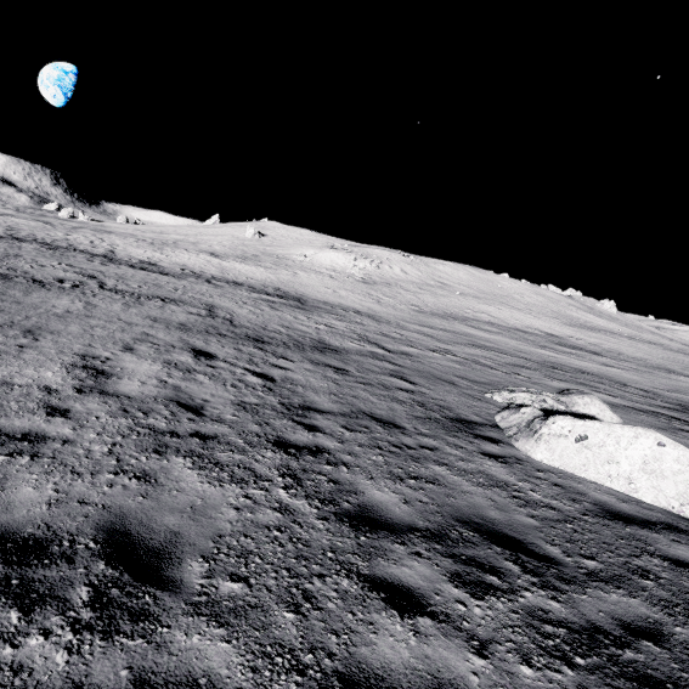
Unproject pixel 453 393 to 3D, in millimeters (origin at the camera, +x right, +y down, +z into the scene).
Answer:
(3487, 1522, 12407)

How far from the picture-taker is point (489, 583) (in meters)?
4.02

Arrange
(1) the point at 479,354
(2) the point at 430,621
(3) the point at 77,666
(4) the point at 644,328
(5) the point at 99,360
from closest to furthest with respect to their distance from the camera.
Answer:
1. (3) the point at 77,666
2. (2) the point at 430,621
3. (5) the point at 99,360
4. (1) the point at 479,354
5. (4) the point at 644,328

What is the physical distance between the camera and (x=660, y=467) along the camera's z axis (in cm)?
692

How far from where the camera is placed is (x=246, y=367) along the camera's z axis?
10722mm

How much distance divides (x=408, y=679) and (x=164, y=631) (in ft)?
5.87

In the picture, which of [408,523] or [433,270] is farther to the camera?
[433,270]

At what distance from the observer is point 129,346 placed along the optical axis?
10485 mm

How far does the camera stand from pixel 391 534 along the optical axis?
15.2 feet

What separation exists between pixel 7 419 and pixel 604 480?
391 inches

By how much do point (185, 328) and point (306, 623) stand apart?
12.2 metres

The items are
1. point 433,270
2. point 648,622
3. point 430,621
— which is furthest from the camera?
point 433,270

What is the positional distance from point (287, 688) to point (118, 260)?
3521 cm

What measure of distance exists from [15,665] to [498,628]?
11.6 ft

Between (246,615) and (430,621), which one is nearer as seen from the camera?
(246,615)

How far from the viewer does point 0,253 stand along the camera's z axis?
883 inches

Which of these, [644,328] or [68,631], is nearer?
[68,631]

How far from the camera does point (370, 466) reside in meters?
6.35

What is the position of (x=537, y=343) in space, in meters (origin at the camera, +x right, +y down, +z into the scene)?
(17.11, -0.17, 34.19)

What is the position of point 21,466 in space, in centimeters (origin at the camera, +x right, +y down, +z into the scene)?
(-383, 143, 473)

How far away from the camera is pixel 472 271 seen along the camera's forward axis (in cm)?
7073

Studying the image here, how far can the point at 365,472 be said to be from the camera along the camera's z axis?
6113 mm

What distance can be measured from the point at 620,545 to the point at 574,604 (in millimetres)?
1896
